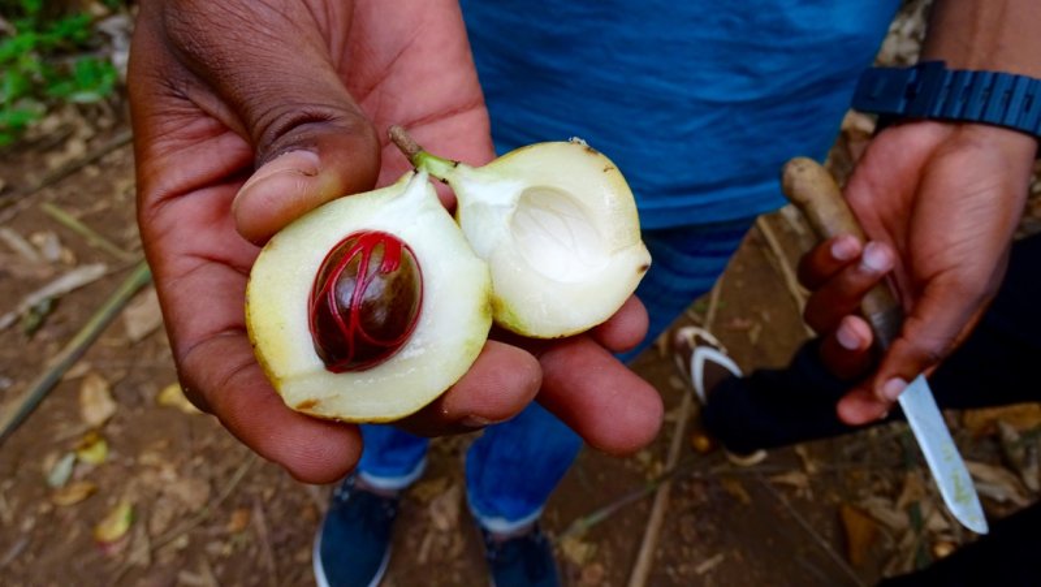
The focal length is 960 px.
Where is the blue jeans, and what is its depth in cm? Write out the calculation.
Location: (538, 432)
Opposite edges: (381, 487), (752, 218)
Size in pixels = √((752 - 381)² + (487 - 218)²) = 458 px
Real size ≈ 30.4 cm
Depth = focal length · real size / size in pixels = 960 · 30.4 / 458 = 63.7 cm
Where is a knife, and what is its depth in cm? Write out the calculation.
Location: (888, 329)
Opposite edges: (799, 158), (981, 532)
Size in pixels = √((981 - 799)² + (532 - 158)²) = 416 px
Real size ≈ 22.1 cm
Depth = focal length · real size / size in pixels = 960 · 22.1 / 416 = 51.0 cm
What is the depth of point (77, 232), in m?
0.932
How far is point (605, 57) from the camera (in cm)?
49.9
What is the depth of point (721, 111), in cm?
50.8
